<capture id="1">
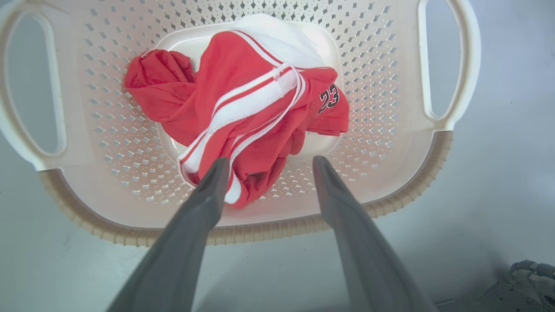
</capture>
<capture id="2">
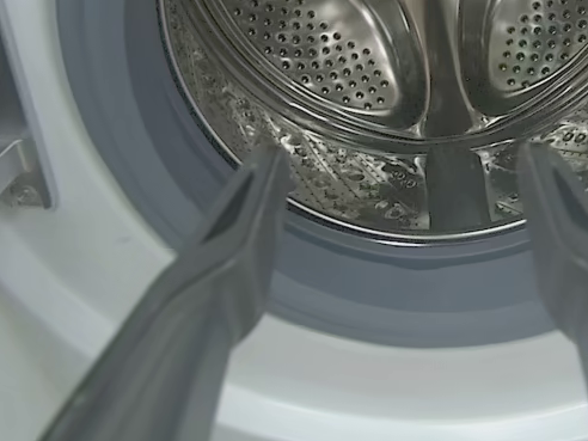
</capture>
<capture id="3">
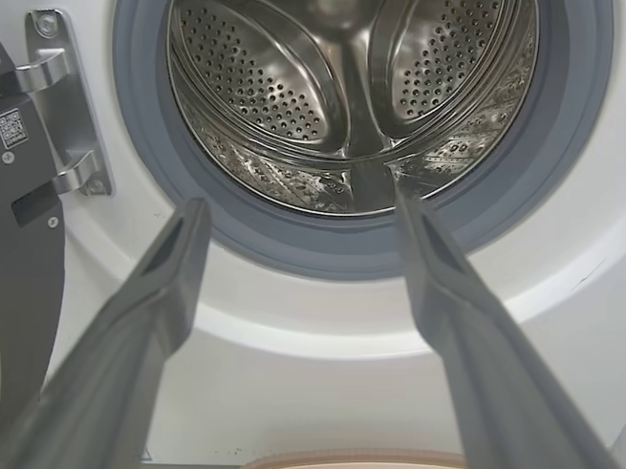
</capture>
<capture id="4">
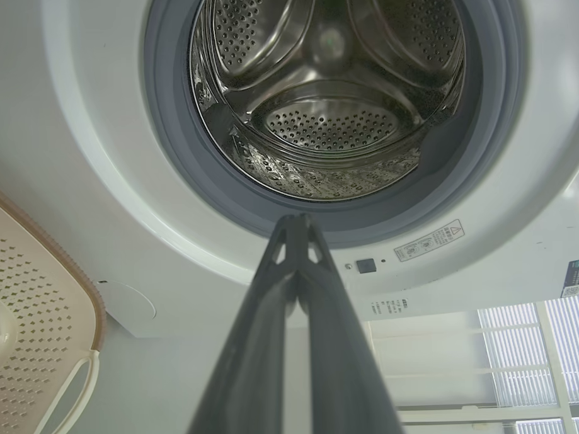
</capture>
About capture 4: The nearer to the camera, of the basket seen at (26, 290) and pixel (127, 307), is the basket seen at (26, 290).
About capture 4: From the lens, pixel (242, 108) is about 0.717 metres away.
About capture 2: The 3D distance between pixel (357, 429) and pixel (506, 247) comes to 0.154 metres.
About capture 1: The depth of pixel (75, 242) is 0.317 metres.
